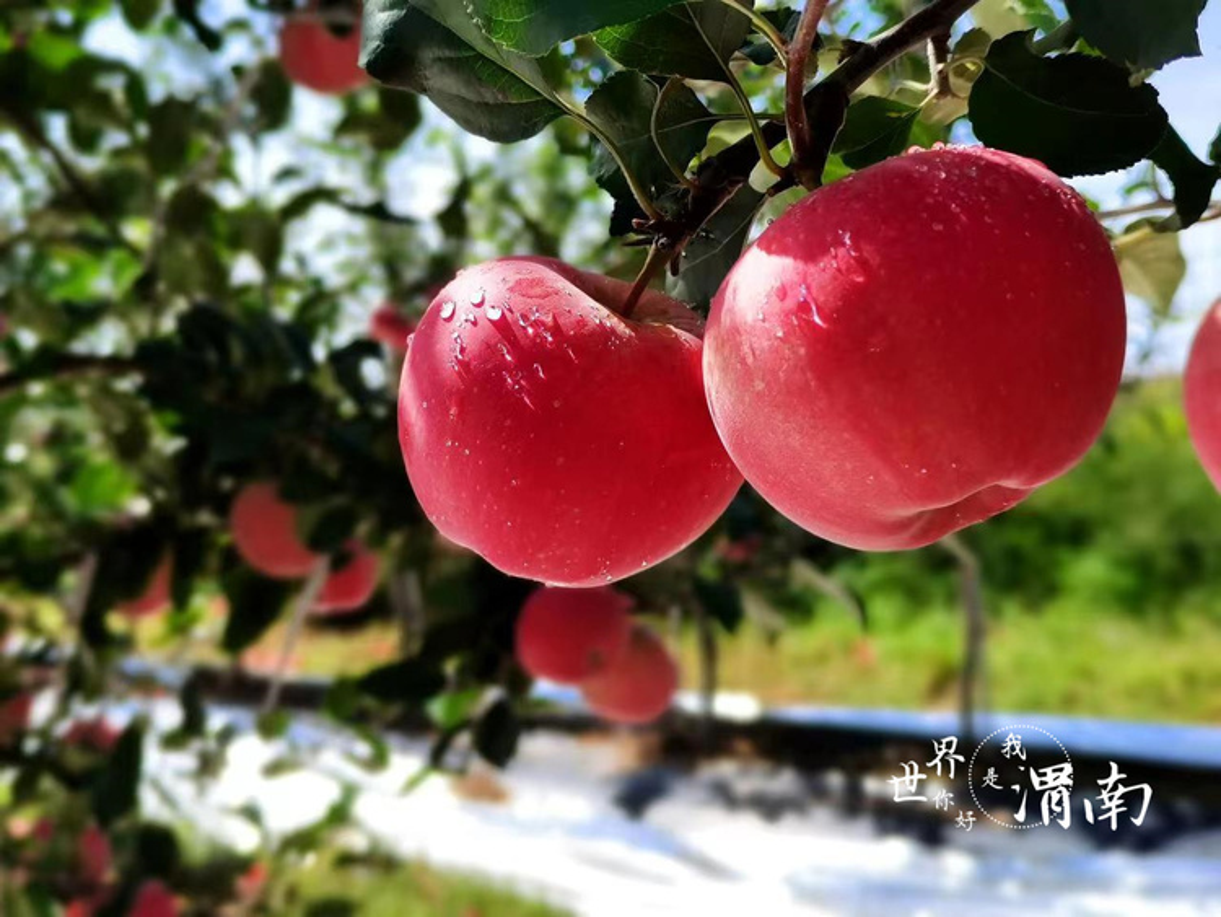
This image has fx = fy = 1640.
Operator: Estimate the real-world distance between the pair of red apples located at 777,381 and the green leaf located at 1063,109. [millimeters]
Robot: 88 mm
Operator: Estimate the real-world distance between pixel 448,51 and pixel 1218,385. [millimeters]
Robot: 191 mm
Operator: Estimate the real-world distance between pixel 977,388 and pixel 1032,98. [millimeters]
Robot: 72 mm
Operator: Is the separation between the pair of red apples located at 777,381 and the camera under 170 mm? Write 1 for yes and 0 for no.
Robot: 0
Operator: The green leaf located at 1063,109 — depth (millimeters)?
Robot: 341 mm
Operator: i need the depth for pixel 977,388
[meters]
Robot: 0.307 m
